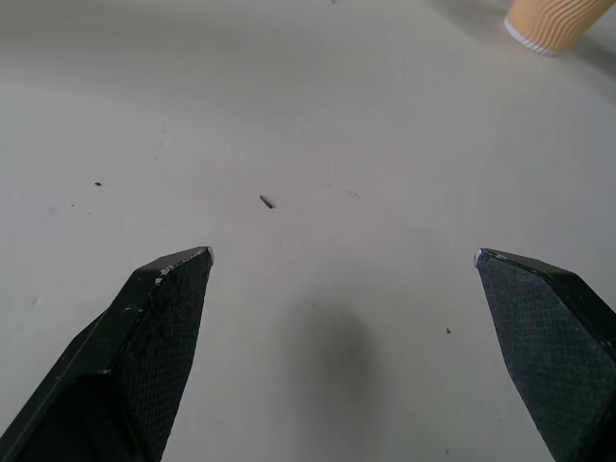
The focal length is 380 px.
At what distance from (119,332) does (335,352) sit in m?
0.066

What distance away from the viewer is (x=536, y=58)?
250 millimetres

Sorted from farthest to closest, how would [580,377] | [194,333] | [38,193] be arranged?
[38,193] → [194,333] → [580,377]

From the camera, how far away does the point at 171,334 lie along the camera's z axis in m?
0.074

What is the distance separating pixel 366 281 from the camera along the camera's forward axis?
125 millimetres

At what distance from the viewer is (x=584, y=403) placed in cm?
6.3

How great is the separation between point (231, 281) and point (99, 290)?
0.117 ft

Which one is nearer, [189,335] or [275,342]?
[189,335]

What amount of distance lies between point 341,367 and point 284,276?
0.032 meters

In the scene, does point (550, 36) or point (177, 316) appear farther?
point (550, 36)

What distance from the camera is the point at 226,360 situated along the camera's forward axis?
98 millimetres

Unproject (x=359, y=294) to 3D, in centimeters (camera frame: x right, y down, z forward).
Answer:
(1.7, 2.0, 12.3)

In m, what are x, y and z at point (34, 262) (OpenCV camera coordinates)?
(-0.076, 0.008, 0.104)

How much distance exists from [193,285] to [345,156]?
92 millimetres

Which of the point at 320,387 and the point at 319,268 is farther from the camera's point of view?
the point at 319,268

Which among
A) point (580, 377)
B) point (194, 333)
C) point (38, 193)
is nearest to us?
point (580, 377)

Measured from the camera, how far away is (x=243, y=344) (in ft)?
0.337

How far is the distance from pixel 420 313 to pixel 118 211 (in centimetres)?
10.0

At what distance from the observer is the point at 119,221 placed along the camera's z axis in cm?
11.7

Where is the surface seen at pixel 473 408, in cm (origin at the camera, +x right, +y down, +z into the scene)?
(4.5, 4.8, 10.2)

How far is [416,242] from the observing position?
138mm

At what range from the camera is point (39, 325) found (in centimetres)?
9.5
